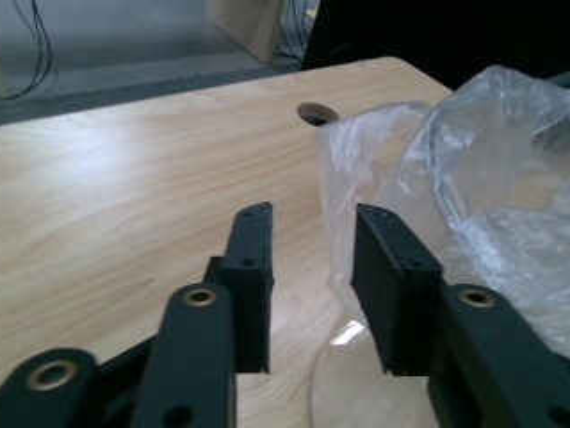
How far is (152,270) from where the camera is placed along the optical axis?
0.243m

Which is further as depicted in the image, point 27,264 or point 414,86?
point 414,86

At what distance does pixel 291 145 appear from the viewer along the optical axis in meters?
0.373

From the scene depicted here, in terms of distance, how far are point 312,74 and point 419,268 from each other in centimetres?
45.8

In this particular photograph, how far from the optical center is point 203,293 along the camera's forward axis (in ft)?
0.237

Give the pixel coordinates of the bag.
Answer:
(510,179)

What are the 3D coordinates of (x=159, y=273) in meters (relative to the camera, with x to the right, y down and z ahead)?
(-0.079, 0.038, 0.243)

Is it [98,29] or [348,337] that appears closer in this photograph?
[348,337]

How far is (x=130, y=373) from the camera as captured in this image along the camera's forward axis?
0.217ft

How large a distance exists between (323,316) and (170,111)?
242 millimetres

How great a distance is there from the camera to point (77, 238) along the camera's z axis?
0.247m

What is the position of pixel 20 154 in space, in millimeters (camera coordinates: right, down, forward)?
(-199, -45, 286)

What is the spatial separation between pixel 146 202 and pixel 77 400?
0.244 metres

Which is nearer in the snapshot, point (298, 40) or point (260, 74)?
point (260, 74)

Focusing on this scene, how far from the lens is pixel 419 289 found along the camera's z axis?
75 millimetres

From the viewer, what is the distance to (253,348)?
79 mm

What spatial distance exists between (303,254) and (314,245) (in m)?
0.013

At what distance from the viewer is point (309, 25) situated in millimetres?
2104
